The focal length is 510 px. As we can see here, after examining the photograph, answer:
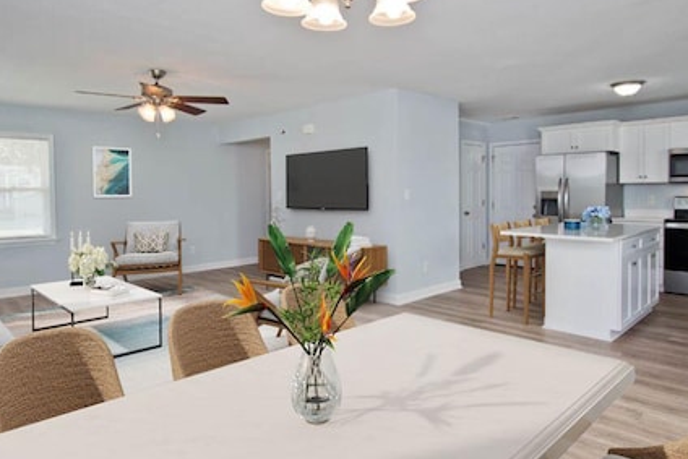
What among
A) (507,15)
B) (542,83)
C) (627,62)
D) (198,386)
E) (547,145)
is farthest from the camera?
(547,145)

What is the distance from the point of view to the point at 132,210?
772 centimetres

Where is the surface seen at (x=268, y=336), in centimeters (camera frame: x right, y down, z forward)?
(-50, 71, 345)

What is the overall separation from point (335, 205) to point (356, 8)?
352cm

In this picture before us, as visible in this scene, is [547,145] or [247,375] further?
[547,145]

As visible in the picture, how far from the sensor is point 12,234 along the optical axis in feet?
22.2

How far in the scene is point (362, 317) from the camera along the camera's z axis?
17.0 ft

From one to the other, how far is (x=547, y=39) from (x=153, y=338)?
4.11m

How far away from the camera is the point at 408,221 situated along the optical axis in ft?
19.3

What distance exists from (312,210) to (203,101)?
2739 mm

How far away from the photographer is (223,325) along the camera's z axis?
2.11 m

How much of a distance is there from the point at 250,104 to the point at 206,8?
3520 millimetres

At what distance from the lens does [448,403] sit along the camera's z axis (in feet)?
4.47

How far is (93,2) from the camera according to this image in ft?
9.95

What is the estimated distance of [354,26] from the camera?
139 inches

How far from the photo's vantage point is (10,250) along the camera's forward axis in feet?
22.1

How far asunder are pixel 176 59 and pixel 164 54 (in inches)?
6.3

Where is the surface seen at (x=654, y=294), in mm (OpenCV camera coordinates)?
(3201, 665, 5130)

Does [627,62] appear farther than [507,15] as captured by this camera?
Yes

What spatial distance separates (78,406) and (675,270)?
21.2ft

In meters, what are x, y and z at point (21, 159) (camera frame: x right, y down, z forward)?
(-4.20, -0.92, 6.77)

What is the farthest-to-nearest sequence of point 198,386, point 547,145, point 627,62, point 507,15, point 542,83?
point 547,145 → point 542,83 → point 627,62 → point 507,15 → point 198,386

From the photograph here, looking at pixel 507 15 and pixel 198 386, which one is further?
pixel 507 15
